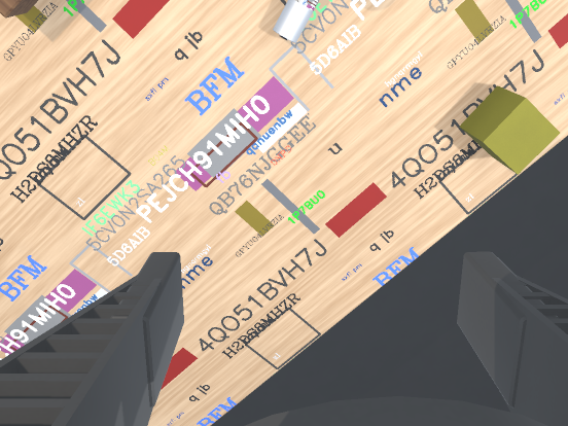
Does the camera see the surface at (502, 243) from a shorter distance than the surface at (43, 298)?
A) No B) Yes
A)
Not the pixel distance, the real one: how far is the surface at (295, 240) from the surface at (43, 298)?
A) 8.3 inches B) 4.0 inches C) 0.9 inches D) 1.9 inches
A)
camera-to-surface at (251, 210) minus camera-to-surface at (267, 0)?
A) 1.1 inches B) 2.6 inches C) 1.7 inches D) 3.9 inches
B)
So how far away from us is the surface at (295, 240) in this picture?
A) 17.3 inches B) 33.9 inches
A)
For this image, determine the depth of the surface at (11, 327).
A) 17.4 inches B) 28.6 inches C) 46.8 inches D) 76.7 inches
A)
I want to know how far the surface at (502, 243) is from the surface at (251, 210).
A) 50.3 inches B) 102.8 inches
A)
